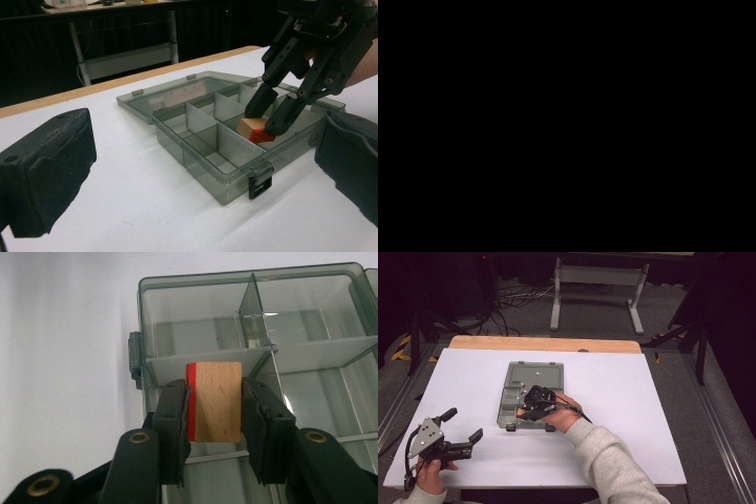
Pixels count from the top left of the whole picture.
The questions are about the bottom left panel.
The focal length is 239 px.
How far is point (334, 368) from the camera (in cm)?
16.1
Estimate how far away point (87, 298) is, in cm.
17.4
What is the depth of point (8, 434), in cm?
14.2
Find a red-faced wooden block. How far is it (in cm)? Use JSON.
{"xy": [215, 401], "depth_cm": 8.7}
